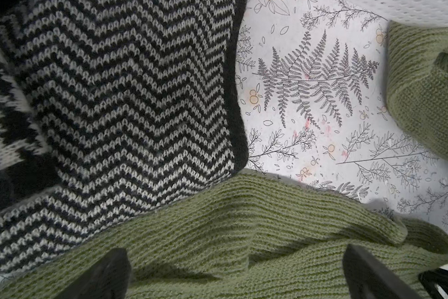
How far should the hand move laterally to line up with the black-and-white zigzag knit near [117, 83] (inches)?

left: 3 inches

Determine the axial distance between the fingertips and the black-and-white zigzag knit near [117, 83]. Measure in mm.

82 millimetres

